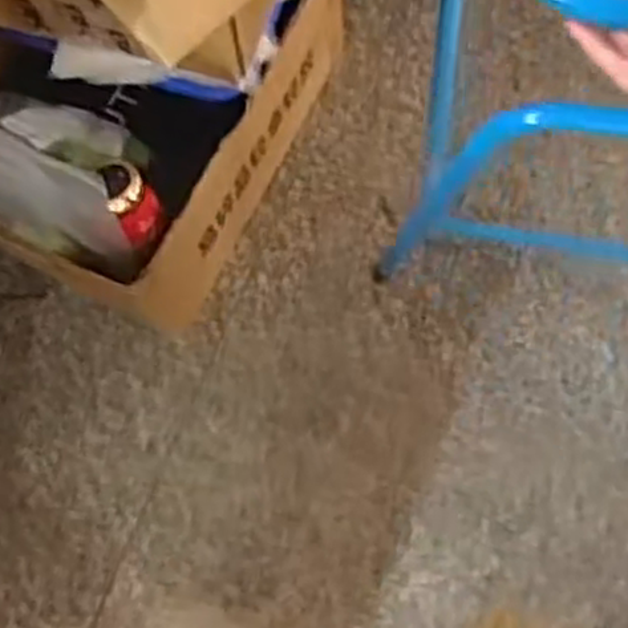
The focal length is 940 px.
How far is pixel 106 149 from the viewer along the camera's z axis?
3.090 feet

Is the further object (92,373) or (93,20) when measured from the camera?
(92,373)

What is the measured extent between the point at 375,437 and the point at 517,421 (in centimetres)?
15.5

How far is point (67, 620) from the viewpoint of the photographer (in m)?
1.015

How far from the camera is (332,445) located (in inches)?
41.14

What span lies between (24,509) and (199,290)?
304mm

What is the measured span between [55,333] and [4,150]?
1.224 feet

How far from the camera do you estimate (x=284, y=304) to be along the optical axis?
1.074 m

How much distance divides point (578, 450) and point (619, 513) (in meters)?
0.075

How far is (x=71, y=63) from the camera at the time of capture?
879 mm

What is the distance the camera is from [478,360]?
3.422ft

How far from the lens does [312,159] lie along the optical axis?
1.113 metres

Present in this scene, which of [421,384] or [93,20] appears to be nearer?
[93,20]

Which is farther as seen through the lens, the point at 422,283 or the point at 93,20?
the point at 422,283

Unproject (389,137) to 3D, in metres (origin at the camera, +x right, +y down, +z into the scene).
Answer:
(0.091, -0.213, 1.116)

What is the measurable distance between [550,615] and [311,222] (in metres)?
0.495

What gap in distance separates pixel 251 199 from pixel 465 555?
0.482 meters

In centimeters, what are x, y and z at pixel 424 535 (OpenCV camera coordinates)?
(11.7, 23.4, 101.7)

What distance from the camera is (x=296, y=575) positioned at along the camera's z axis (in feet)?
3.325

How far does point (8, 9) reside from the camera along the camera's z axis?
83.5 centimetres

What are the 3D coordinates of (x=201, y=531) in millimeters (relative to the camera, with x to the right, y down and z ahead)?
(-120, 231, 1028)
